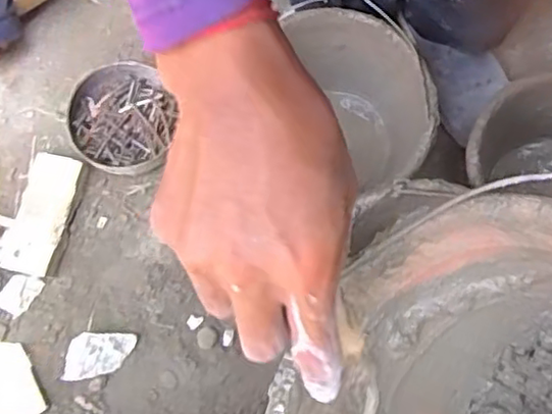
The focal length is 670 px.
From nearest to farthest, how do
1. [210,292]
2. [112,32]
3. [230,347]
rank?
[210,292] < [230,347] < [112,32]

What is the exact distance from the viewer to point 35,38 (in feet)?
3.060

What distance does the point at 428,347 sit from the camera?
1.439 feet

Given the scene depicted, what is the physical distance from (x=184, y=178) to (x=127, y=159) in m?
0.561

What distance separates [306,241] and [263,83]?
6.9cm

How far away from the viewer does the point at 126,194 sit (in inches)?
34.73

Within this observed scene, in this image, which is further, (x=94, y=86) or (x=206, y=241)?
(x=94, y=86)

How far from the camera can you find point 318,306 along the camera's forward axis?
29.5 centimetres

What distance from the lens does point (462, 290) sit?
0.415 m

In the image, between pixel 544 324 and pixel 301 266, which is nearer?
pixel 301 266

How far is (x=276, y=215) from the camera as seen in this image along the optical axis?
0.285 m

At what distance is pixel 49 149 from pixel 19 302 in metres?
0.192

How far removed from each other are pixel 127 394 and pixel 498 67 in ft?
2.000

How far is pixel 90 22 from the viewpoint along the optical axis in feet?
3.068

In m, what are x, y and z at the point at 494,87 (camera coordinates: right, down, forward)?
(0.284, -0.155, 0.838)

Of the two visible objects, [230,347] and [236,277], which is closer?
[236,277]

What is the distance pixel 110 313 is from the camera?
85.1cm

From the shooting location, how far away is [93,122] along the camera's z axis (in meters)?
0.855

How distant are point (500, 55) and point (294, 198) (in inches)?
27.48

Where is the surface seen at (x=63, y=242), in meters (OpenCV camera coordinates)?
(-0.256, 0.040, 0.868)

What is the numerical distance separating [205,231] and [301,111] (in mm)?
66

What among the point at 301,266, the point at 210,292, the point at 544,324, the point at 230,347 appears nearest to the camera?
the point at 301,266

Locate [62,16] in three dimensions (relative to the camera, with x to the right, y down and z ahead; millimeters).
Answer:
(-289, -261, 935)
